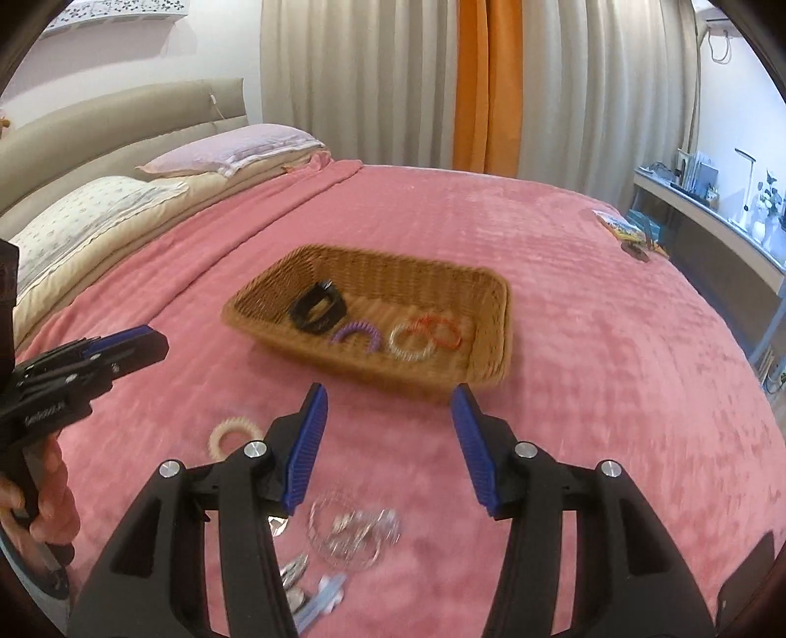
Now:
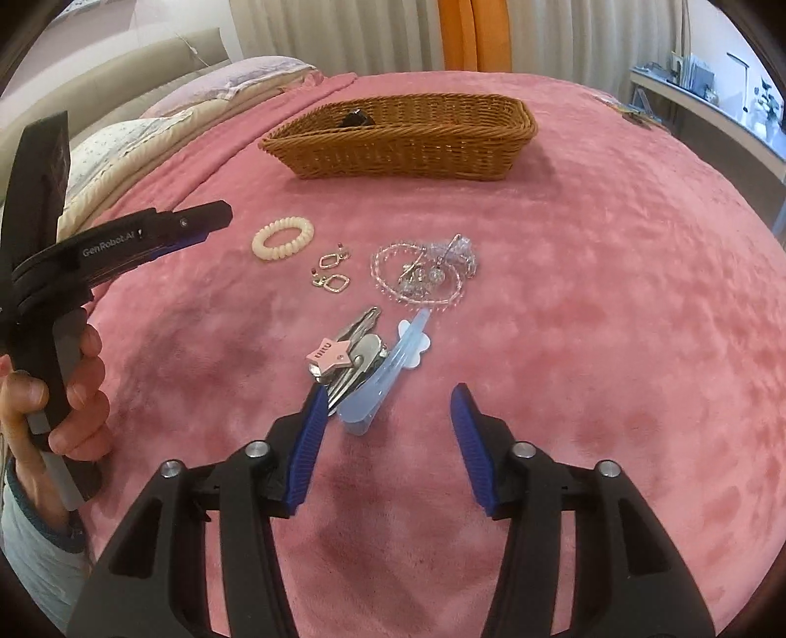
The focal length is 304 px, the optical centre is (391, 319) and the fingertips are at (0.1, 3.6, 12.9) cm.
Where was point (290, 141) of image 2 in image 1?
[246, 330]
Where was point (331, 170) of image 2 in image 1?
[291, 353]
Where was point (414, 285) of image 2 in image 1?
[339, 546]
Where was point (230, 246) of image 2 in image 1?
[188, 428]
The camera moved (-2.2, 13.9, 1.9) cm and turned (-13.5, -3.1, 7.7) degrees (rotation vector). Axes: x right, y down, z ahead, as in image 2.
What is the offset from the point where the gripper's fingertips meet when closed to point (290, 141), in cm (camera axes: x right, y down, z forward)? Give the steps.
Same point in image 1: (246, 330)
Lens distortion: too large to triangulate
Depth by eye ≈ 24.9 cm
Right of the camera ≈ -10.0 cm
Down from the camera ≈ -17.5 cm
Offset = (right, down, depth) − fingertips = (-10.0, -17.5, 24.9) − (0.1, 3.6, 12.9) = (-10.1, -21.1, 12.0) cm
Would the fingertips close on that exact spot? no
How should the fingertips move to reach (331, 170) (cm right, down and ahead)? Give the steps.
Same point in image 1: (291, 353)
Lens distortion: too large to triangulate
Depth by eye ≈ 29.4 cm
Right of the camera ≈ -6.5 cm
Down from the camera ≈ -16.0 cm
Offset = (right, down, depth) − fingertips = (-6.5, -16.0, 29.4) − (0.1, 3.6, 12.9) = (-6.6, -19.6, 16.5) cm
Would the fingertips close on that exact spot? no
